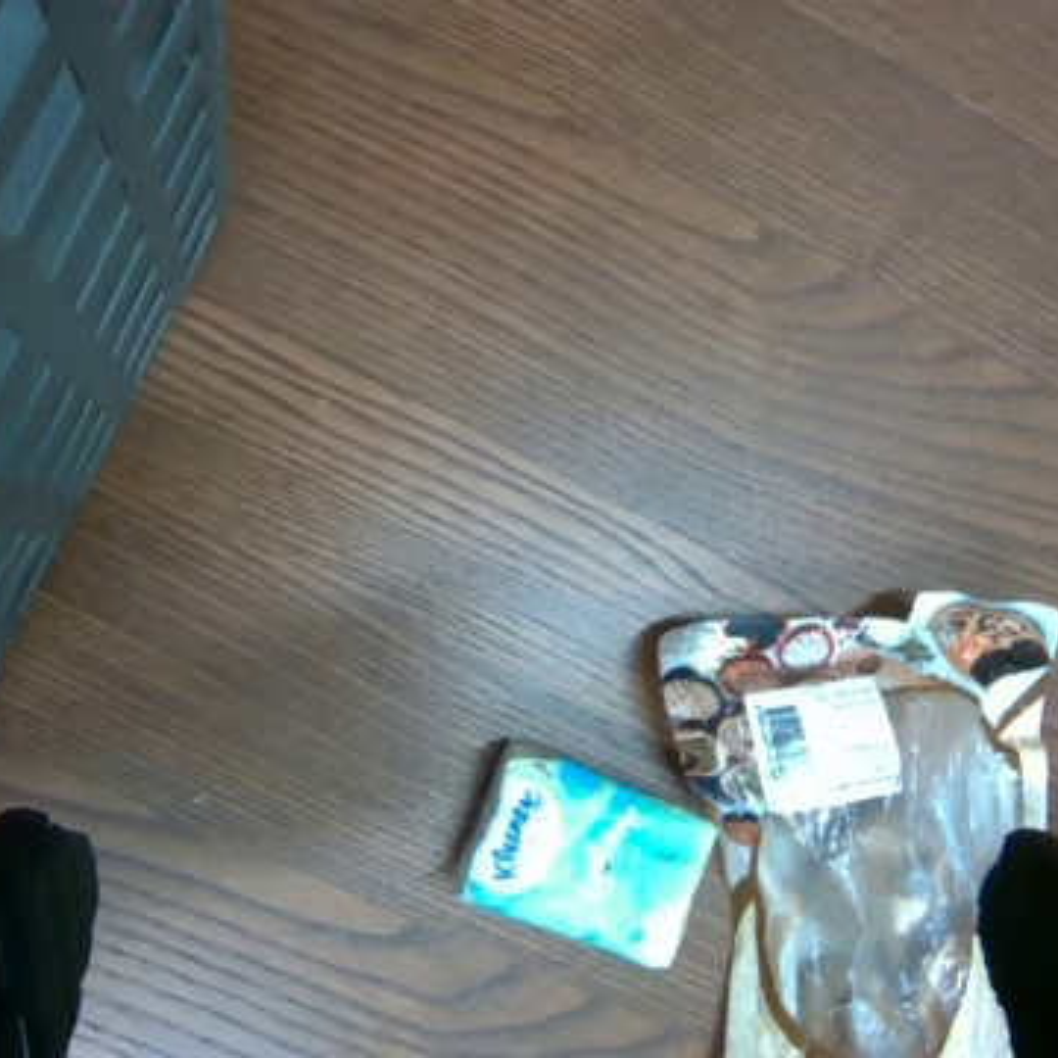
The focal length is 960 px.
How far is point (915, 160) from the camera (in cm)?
37.9
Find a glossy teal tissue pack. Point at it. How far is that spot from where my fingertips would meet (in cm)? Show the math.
Where the fingertips would meet: at (517, 869), depth ≈ 9.5 cm
Glossy teal tissue pack: at (586, 853), depth ≈ 30.9 cm
Forward = object depth − fingertip depth = 30.9 − 9.5 = 21.4 cm
Right of the fingertips ≈ 2.0 cm
Down from the fingertips ≈ 7.1 cm
Total distance = √(forward² + right² + down²) = √(21.4² + 2.0² + 7.1²) = 22.6 cm
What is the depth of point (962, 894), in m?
0.332
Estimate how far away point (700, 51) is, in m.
0.366
